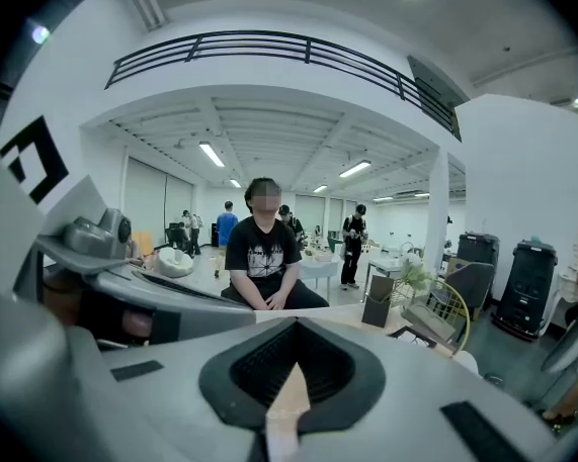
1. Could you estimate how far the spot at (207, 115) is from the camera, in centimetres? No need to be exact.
170 cm
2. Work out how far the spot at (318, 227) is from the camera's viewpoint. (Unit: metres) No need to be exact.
4.94 m
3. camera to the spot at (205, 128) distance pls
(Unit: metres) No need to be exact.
2.21 m
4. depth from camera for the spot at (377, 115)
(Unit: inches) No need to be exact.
56 in
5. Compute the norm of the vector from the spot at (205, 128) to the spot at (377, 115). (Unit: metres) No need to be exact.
2.60 m
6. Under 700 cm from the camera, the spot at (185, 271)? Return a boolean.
true
